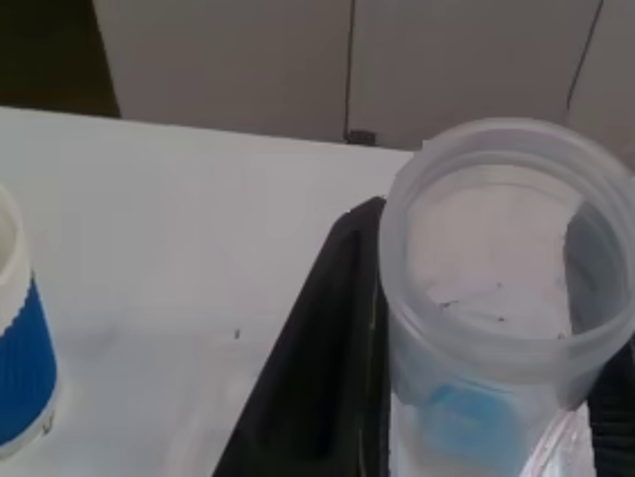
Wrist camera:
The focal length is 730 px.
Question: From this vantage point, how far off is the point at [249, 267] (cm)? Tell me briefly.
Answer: The point at [249, 267] lies at roughly 34.5 cm from the camera.

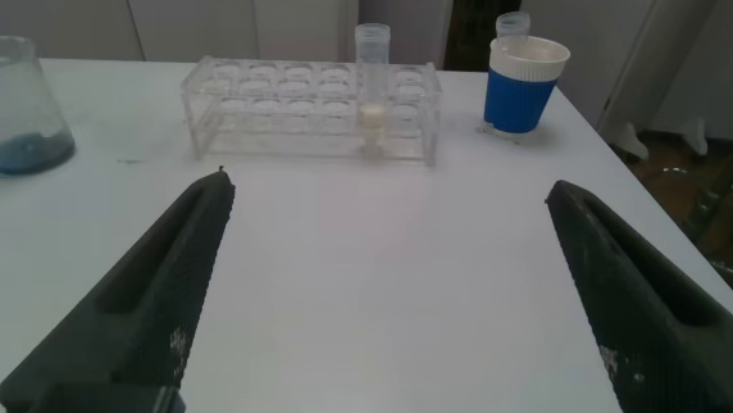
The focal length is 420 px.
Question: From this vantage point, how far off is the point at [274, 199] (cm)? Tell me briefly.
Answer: The point at [274, 199] lies at roughly 36.4 cm from the camera.

